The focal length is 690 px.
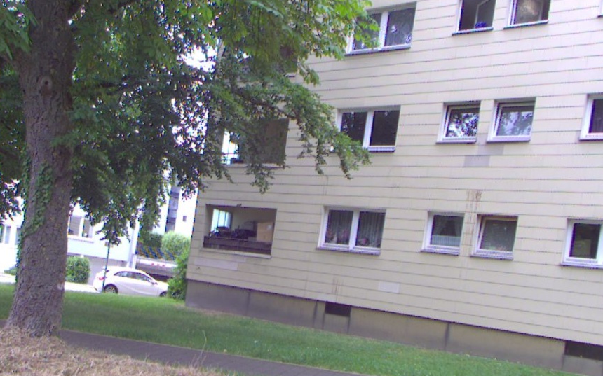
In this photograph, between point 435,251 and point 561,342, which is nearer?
point 561,342

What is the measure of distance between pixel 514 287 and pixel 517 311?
55 centimetres

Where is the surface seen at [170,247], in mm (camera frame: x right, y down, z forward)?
(-9779, 4234, 51107)

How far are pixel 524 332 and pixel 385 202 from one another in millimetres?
4722

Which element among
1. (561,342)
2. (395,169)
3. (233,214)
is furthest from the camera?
(233,214)

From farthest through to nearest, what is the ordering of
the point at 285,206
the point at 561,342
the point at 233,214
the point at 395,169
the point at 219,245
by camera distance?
the point at 233,214 → the point at 219,245 → the point at 285,206 → the point at 395,169 → the point at 561,342

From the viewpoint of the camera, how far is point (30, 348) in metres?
7.00

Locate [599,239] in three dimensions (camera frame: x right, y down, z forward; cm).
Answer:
(781, 142, 1974)

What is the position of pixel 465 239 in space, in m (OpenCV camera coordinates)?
(3.87, 1.24, 17.36)

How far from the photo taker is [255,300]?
809 inches

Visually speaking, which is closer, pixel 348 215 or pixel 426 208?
pixel 426 208

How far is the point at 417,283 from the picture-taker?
17.8 metres

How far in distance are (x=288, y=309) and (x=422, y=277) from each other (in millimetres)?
4102

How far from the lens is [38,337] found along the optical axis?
7.37 metres

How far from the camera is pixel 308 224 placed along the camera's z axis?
20.0 meters

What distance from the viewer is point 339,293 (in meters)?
19.0

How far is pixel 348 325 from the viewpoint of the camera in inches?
737

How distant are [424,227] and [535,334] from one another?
3643 millimetres

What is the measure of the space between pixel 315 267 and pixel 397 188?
3.08 meters

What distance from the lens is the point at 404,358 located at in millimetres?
14195

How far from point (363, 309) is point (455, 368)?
5336 mm

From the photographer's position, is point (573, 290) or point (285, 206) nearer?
point (573, 290)

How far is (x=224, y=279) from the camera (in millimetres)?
21318
